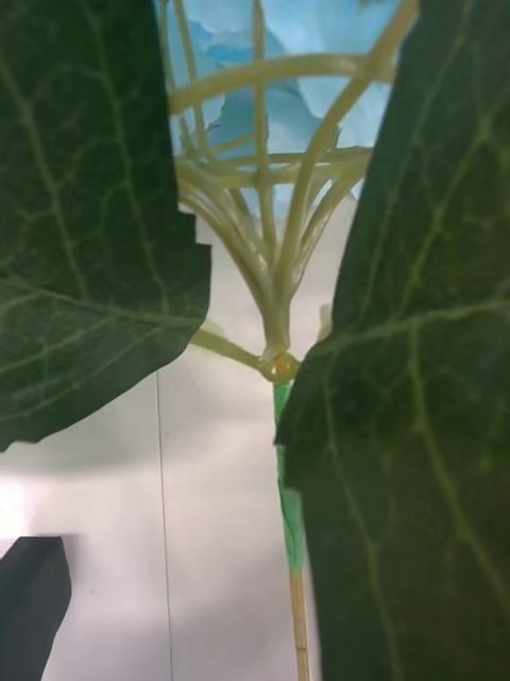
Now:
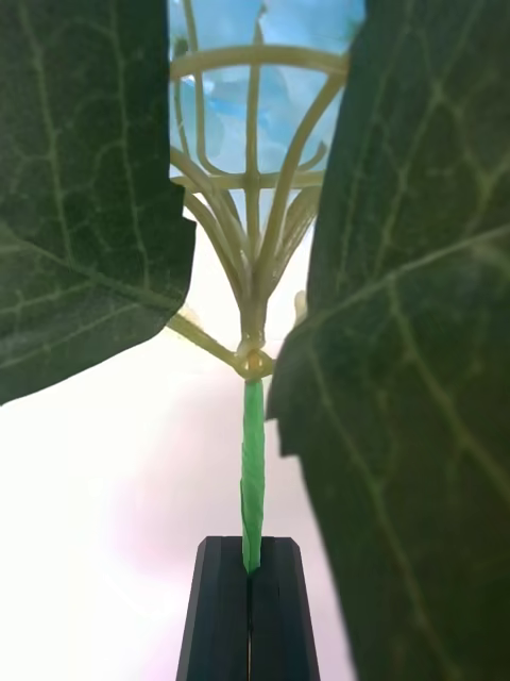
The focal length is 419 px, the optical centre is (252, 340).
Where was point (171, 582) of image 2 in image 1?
out of view
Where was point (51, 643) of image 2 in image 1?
out of view
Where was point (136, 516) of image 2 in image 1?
out of view
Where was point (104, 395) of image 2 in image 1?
out of view
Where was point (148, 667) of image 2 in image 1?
out of view
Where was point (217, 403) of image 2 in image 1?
out of view
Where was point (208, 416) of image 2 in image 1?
out of view
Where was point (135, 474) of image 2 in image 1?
out of view
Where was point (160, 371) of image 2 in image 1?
out of view
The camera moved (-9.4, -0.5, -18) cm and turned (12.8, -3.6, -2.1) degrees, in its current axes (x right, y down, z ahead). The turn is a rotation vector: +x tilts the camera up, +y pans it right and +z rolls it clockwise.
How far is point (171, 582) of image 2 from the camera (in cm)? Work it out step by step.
Match in image 1: out of view, so can't triangulate
Depth by eye ≈ 23.9 cm
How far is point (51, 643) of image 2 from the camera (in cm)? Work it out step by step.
Match in image 1: out of view, so can't triangulate
Depth by eye ≈ 22.0 cm
